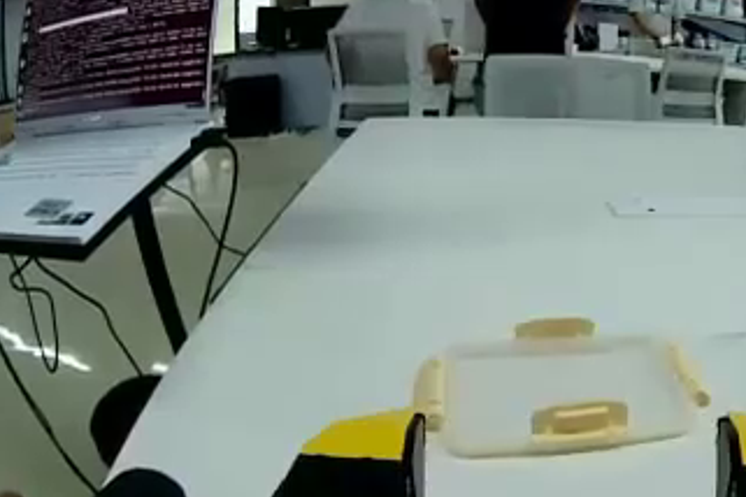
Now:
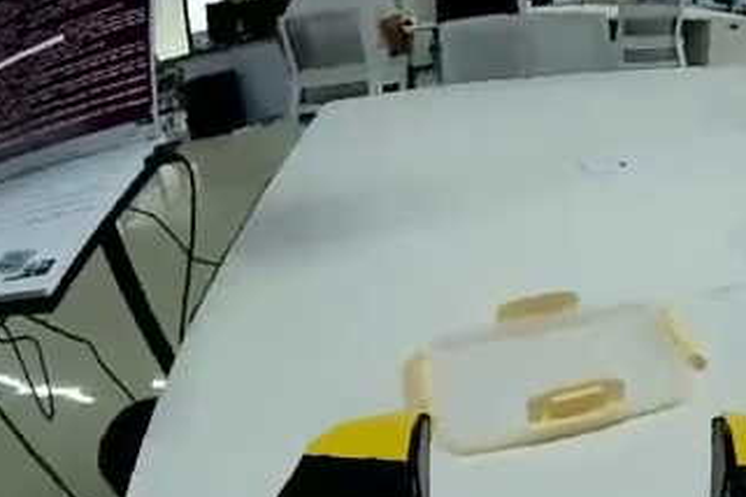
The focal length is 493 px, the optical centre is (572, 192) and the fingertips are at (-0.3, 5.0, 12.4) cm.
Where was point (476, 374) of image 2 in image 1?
[490, 384]
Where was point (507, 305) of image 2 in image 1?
[526, 324]
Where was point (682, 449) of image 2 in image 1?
[682, 475]
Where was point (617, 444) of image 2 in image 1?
[619, 465]
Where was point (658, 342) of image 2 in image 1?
[665, 376]
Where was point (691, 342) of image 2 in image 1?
[697, 380]
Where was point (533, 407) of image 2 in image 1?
[537, 420]
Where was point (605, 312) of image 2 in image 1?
[617, 342]
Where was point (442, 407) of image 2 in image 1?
[452, 411]
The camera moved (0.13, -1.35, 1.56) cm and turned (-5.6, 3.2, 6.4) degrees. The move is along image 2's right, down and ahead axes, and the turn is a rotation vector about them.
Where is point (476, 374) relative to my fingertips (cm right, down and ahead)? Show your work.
Match in image 1: (490, 384)
Lens distortion: too large to triangulate
Depth by eye: about 32.3 cm
Right of the camera: about -6.7 cm
Down from the camera: about 12.7 cm
From the fingertips = (right, down, depth) - fingertips = (-6.7, 12.7, 32.3) - (-0.3, 5.0, 12.4) = (-6.4, 7.7, 19.9) cm
Between the fingers? no
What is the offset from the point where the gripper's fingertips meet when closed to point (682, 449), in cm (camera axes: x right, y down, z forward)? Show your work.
Match in image 1: (682, 475)
Lens distortion: too large to triangulate
Depth by eye: about 26.2 cm
Right of the camera: about 6.6 cm
Down from the camera: about 15.4 cm
From the fingertips = (right, down, depth) - fingertips = (6.6, 15.4, 26.2) - (-0.3, 5.0, 12.4) = (6.9, 10.4, 13.8) cm
Between the fingers? no
